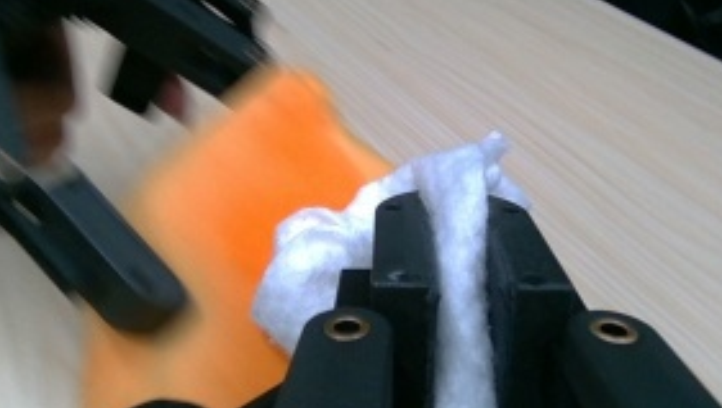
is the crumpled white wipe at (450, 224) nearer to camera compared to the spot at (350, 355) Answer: no
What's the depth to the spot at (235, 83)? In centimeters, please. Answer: approx. 18 centimeters
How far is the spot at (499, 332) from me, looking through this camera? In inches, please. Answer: approx. 3 inches
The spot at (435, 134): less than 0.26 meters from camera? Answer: no
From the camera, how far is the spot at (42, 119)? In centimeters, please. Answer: approx. 18 centimeters
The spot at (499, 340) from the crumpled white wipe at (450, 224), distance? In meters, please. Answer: approx. 0.02 meters
